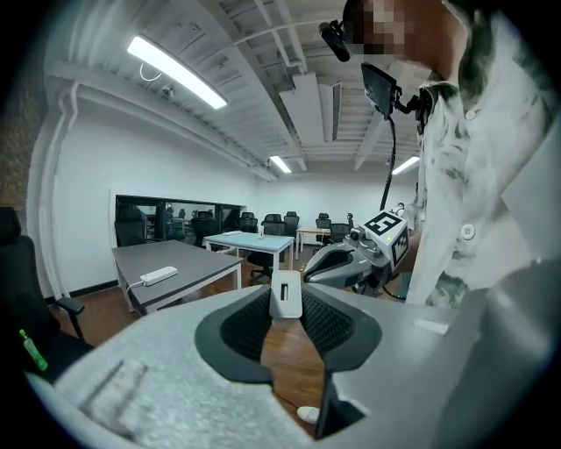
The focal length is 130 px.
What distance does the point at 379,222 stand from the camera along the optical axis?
20.9cm

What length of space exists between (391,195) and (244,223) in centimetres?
433.6

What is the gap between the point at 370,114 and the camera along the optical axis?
160.7cm

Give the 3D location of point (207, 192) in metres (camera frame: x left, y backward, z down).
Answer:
(1.677, -2.710, -0.673)

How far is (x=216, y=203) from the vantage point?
3010 millimetres

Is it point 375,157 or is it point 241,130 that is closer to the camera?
point 241,130

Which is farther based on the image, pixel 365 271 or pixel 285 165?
pixel 285 165

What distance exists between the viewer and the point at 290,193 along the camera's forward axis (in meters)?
4.339

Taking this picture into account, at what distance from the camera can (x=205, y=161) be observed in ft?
8.253

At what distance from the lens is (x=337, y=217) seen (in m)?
3.874

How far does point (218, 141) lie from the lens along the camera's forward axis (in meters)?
2.007

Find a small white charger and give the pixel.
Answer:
[287,292]

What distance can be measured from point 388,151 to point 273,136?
9.776ft

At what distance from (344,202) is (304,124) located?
2.694 meters

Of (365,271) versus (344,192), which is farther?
(344,192)

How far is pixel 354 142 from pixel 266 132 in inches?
80.28

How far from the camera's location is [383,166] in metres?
3.350

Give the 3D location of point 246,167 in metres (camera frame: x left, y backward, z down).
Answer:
(0.923, -3.265, -1.455)
